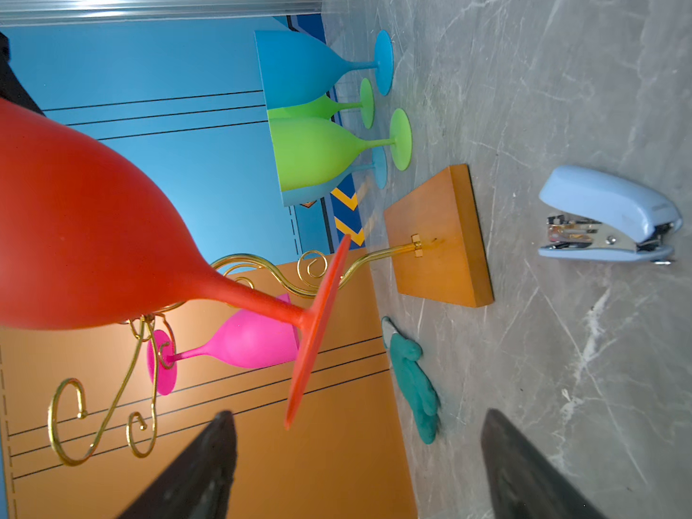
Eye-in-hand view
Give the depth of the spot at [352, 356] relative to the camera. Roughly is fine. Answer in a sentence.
It's roughly 75 cm from the lens.
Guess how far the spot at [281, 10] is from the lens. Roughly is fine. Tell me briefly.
Roughly 77 cm.
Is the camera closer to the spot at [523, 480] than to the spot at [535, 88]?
yes
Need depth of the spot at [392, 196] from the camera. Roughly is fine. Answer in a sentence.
The depth is 50 cm.
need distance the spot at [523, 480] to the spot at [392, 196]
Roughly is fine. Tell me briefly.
Roughly 44 cm in a straight line.
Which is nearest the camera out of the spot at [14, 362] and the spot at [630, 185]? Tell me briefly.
the spot at [630, 185]
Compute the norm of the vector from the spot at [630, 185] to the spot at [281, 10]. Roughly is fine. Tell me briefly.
About 88 cm apart.
